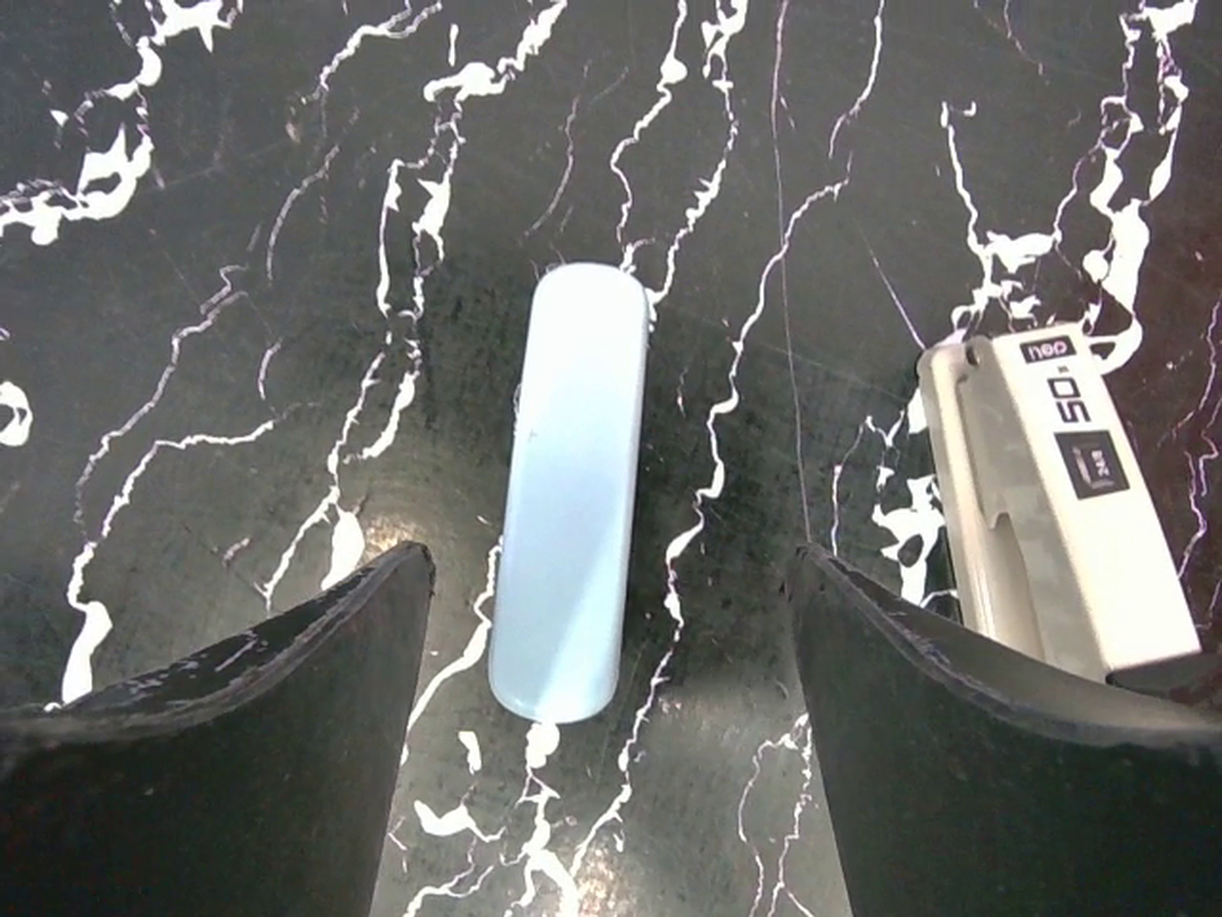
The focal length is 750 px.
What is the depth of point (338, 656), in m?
0.099
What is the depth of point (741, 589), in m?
0.209
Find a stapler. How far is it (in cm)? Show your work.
Pixel: (1066, 577)
Opposite edges: (949, 544), (1142, 481)
Size in pixels = √((1142 - 949)² + (544 - 481)²) = 203 px
Real size ≈ 5.0 cm
Distance from the camera = focal length · real size / size in pixels = 750 · 5.0 / 203 = 18.5 cm
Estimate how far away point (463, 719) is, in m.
0.206
